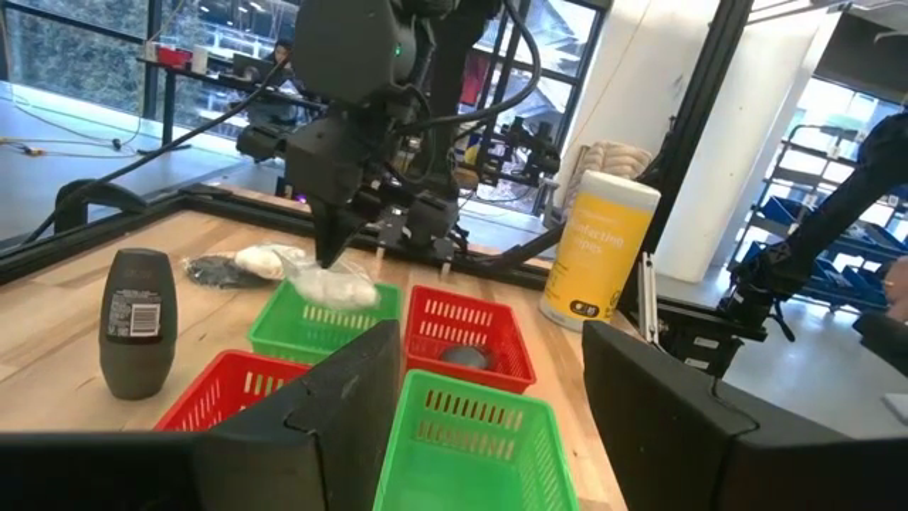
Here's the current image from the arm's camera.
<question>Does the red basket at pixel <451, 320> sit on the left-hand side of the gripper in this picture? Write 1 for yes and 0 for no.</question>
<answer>1</answer>
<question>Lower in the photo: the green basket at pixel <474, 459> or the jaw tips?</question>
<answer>the green basket at pixel <474, 459></answer>
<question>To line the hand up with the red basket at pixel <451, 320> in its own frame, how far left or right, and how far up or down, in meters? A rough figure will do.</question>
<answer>0.02 left; 0.18 down</answer>
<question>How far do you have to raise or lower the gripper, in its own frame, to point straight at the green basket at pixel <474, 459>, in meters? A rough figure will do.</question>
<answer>0.21 down</answer>
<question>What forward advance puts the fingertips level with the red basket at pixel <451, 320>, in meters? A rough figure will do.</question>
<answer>0.36</answer>
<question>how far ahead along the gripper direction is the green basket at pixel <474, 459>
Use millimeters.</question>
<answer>184</answer>
